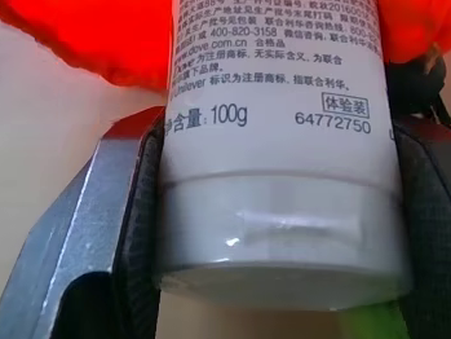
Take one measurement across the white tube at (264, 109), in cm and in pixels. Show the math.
Actual size ~ 3.6 cm
Edge pixels: (167, 106), (389, 115)
Size in pixels = sqrt((389 - 167)**2 + (115 - 106)**2) = 222 px
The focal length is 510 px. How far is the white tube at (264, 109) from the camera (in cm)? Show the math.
Depth = focal length * actual size / size in pixels = 510 * 3.6 / 222 = 8.3 cm
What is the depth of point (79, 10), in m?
0.130
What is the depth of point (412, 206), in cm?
7.5
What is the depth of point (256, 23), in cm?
8.2
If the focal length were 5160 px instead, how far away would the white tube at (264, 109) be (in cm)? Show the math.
Depth = focal length * actual size / size in pixels = 5160 * 3.6 / 222 = 83.7 cm
